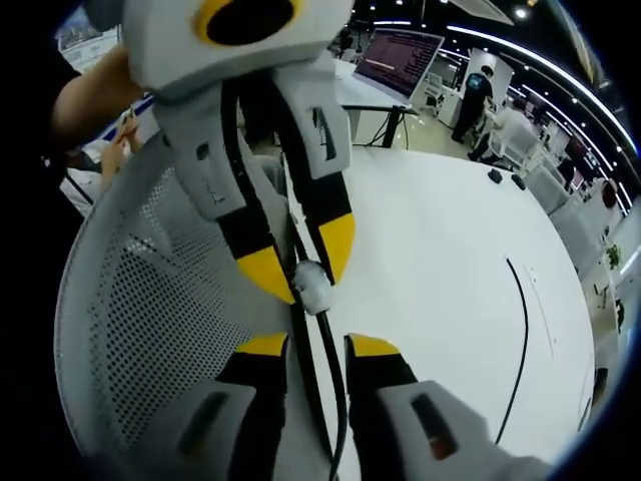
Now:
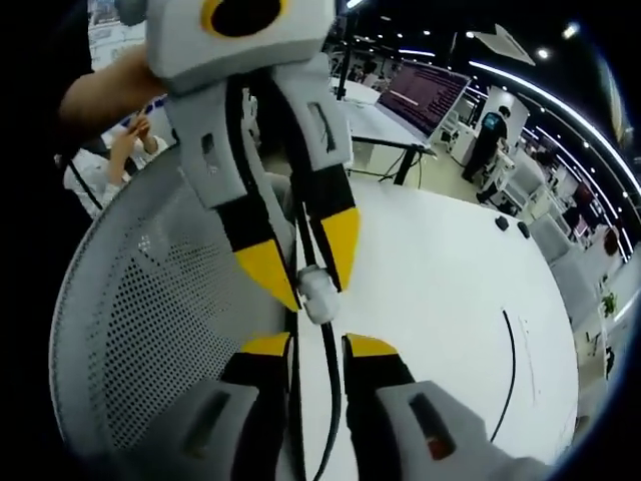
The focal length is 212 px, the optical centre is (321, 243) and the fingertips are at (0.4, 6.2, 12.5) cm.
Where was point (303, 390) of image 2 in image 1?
[316, 359]
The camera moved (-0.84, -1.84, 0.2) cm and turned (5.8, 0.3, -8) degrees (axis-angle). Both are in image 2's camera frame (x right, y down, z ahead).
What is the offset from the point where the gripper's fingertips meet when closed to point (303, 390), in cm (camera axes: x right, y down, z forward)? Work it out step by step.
In image 1: (316, 359)
Lens distortion: too large to triangulate
Estimated depth ≈ 21.5 cm
Right of the camera ≈ -2.1 cm
Down from the camera ≈ 18.2 cm
From the fingertips = (right, down, depth) - fingertips = (-2.1, 18.2, 21.5) - (0.4, 6.2, 12.5) = (-2.5, 12.0, 9.0) cm
If I closed now, would that point be between the fingertips? no
